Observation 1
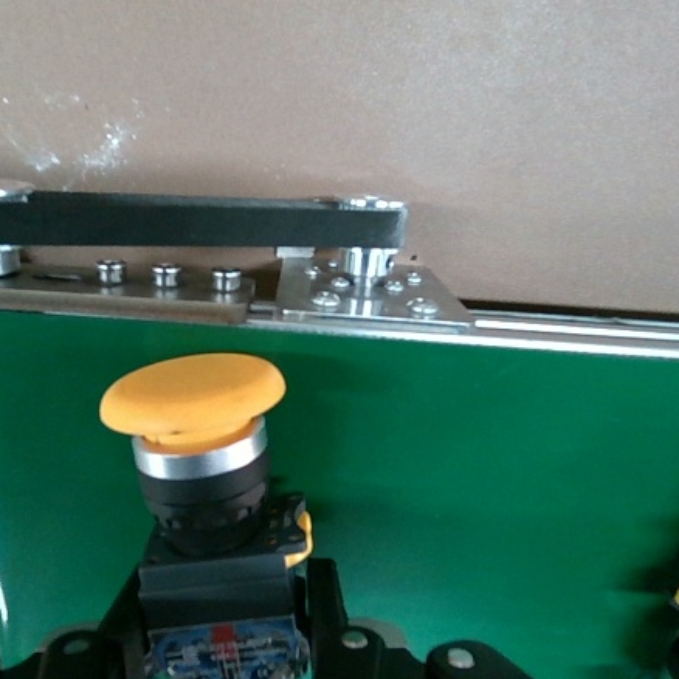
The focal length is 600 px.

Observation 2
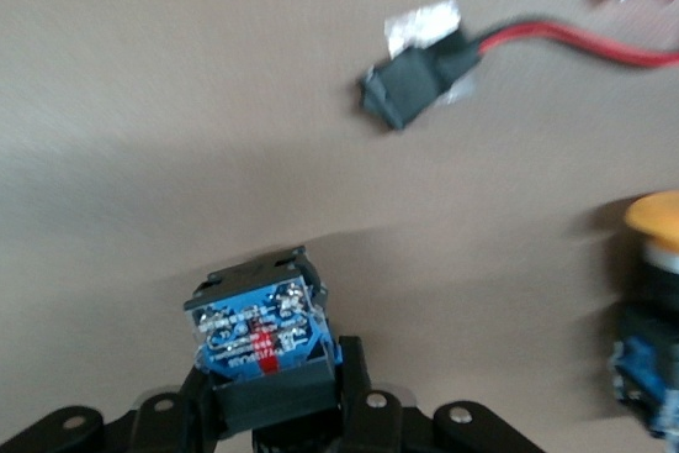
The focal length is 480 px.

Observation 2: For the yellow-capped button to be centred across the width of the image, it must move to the left.
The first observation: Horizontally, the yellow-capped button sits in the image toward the left.
